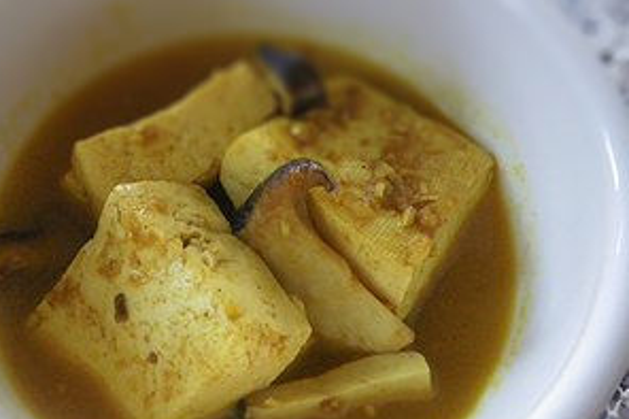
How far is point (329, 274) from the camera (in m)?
0.189
